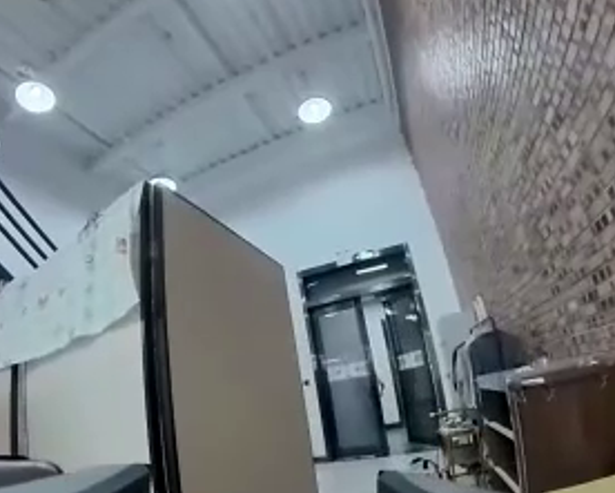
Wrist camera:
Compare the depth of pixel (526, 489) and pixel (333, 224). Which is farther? Pixel (333, 224)
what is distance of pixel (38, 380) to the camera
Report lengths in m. Approximately 0.99 m
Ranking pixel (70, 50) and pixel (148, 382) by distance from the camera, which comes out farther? Pixel (70, 50)
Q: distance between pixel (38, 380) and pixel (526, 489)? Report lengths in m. Approximately 2.11 m
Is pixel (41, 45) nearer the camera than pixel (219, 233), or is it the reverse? Pixel (219, 233)
